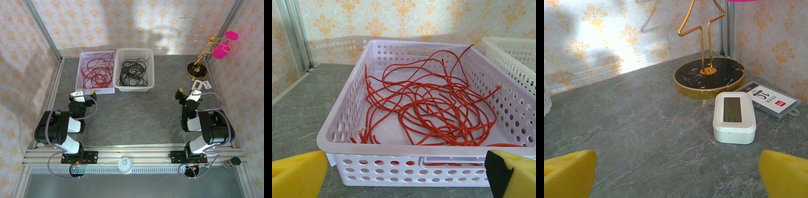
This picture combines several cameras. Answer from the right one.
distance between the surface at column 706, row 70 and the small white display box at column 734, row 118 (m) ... 0.163
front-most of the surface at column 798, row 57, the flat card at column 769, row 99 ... flat card at column 769, row 99
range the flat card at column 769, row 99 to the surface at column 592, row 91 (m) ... 0.403
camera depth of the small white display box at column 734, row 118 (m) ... 0.221
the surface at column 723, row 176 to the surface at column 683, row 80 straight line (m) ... 0.206
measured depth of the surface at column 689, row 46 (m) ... 0.502
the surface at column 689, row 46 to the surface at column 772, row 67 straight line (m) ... 0.240
